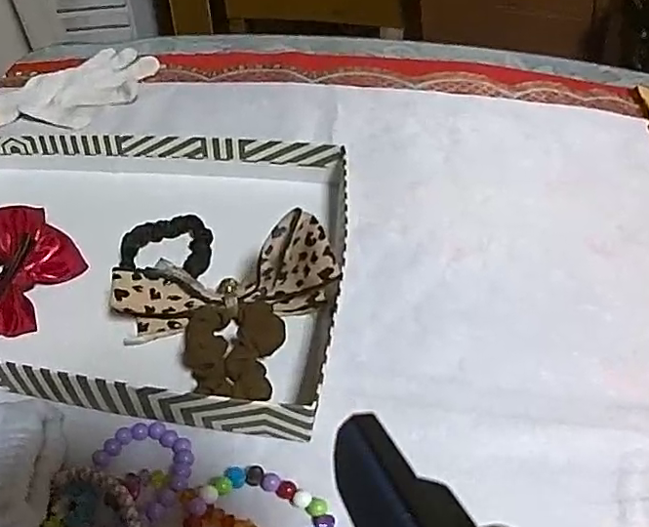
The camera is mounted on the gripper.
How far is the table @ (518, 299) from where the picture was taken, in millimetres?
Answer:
394 millimetres
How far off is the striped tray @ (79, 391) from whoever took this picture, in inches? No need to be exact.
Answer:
12 inches
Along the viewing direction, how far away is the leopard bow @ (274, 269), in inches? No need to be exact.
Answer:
14 inches
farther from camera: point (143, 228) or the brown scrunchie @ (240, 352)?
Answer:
point (143, 228)
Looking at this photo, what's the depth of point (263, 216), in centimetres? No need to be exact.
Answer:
44 centimetres
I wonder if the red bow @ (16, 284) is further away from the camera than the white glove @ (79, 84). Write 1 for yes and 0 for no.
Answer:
0
